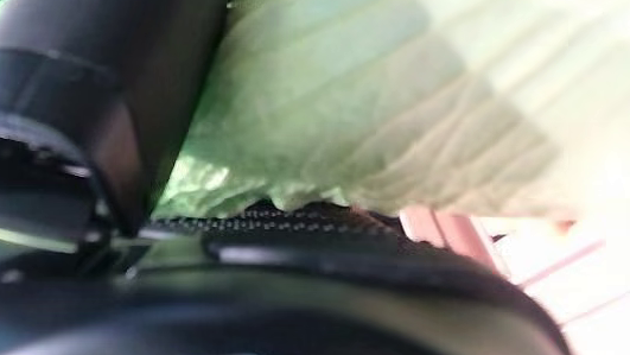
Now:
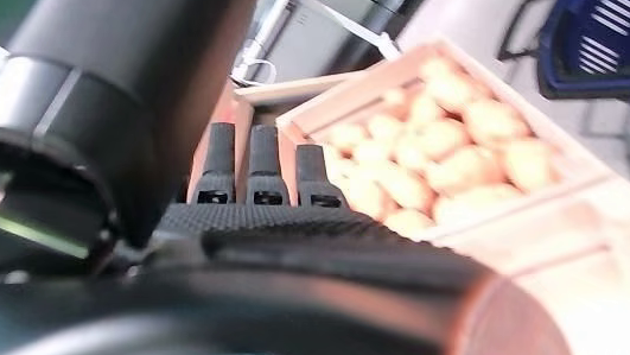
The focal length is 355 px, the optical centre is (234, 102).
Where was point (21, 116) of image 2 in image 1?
moved
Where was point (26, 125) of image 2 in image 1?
moved
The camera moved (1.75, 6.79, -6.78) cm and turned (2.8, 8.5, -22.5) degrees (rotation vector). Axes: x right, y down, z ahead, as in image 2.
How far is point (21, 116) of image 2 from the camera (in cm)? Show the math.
Same point in image 1: it moved, so can't triangulate
Estimated depth ≈ 5.0 cm
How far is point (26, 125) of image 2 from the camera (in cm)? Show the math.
Same point in image 1: it moved, so can't triangulate
Estimated depth ≈ 4.9 cm
